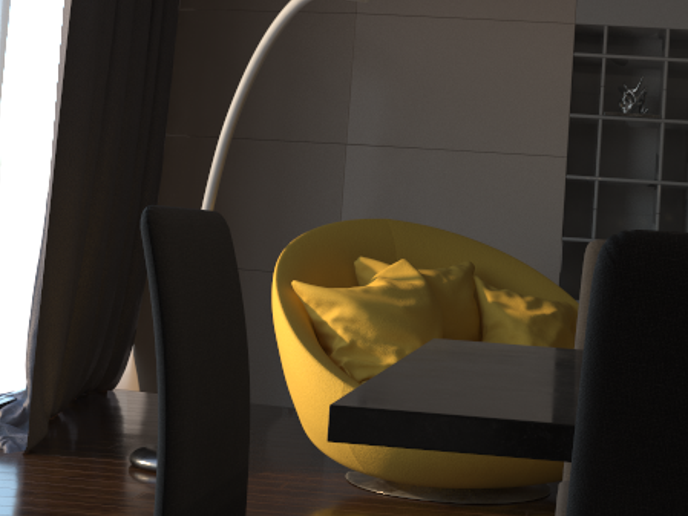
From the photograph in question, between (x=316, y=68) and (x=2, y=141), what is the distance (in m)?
1.86

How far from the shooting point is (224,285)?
82.1 inches

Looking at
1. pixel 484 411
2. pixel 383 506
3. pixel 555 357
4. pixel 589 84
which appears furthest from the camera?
pixel 589 84

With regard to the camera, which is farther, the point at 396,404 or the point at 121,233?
the point at 121,233

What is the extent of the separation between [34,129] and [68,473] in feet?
7.03

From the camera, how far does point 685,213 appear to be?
277 inches

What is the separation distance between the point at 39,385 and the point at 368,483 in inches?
54.4

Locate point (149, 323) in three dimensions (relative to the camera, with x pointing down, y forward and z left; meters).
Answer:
(0.35, 7.45, 1.04)

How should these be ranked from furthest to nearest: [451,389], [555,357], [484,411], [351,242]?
[351,242] > [555,357] > [451,389] > [484,411]

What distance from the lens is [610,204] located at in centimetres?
720

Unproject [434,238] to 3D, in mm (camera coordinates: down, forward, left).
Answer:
(-87, 5810, -392)

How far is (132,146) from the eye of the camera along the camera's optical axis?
6.63m

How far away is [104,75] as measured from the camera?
6057 millimetres

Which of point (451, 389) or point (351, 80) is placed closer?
point (451, 389)

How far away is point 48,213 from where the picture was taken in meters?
5.40

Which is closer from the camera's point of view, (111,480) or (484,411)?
(484,411)

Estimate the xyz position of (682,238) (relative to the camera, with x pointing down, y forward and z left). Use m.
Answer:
(-0.01, 0.98, -0.25)

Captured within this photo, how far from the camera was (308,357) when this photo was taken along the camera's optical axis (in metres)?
4.78

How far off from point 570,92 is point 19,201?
2.78 metres

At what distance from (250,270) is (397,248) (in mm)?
2014

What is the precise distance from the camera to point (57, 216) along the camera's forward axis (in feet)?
18.4

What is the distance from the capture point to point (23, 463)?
5.22 meters

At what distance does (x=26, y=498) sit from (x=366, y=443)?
335 cm
